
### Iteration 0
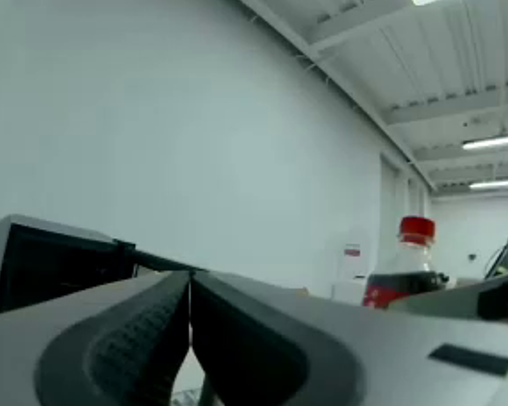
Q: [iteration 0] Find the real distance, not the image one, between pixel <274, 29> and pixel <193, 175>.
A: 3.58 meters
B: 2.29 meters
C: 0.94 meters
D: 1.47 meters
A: D

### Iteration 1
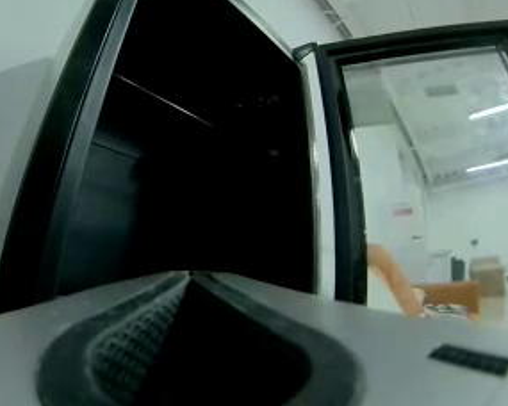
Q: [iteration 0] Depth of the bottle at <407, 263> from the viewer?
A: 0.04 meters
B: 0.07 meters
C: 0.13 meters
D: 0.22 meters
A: D
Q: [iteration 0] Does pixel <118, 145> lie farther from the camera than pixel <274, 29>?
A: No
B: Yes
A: A
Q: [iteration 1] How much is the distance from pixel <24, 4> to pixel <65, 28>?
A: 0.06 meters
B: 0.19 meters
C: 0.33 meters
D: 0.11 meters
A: D
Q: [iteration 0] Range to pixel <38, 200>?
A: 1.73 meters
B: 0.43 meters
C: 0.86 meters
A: C
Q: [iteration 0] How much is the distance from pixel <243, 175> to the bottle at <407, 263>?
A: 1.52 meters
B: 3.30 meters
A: A
